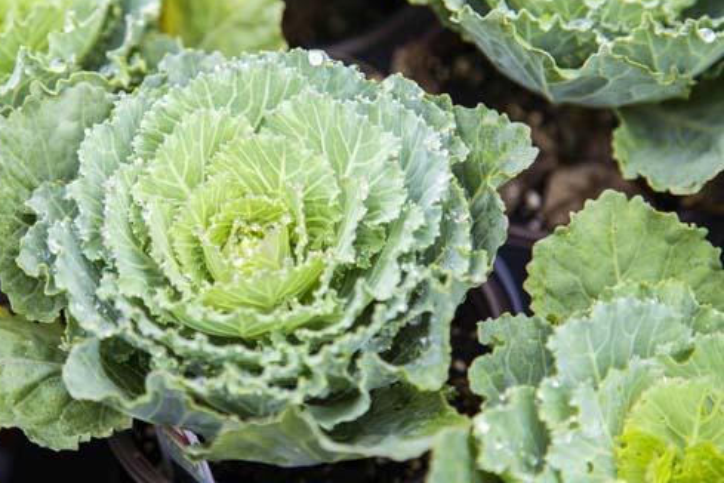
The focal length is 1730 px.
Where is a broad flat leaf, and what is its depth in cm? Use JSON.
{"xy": [354, 439], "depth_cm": 71.2}
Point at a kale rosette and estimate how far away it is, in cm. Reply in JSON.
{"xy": [233, 260], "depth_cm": 70.8}
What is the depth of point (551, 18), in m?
0.818
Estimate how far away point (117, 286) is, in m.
0.708
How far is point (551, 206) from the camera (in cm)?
96.2
